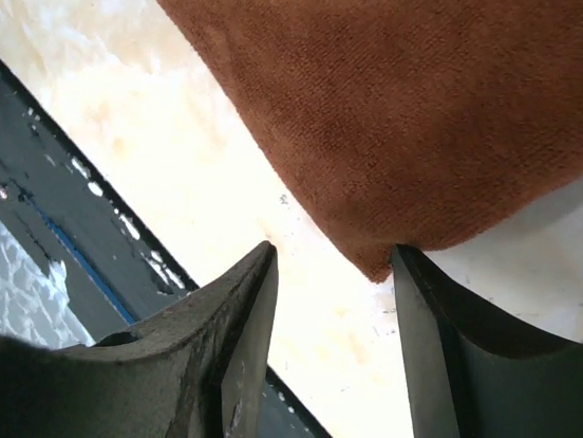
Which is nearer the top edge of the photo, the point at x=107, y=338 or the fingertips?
the fingertips
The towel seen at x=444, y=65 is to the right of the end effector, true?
yep
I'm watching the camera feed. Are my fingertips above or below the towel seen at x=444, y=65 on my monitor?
below
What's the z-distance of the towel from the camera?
0.120 m
